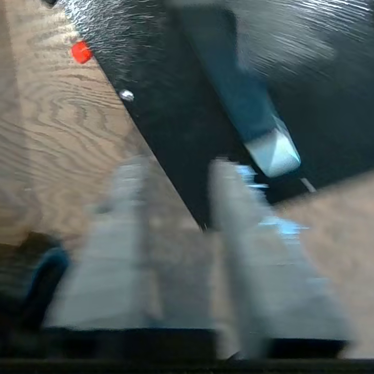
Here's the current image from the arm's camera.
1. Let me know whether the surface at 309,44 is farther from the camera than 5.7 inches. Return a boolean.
true
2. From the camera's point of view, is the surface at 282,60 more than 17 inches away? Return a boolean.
false
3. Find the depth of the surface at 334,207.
16.9 inches or so.
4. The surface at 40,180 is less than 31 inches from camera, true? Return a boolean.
true
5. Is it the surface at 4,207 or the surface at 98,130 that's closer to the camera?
The surface at 98,130 is closer to the camera.
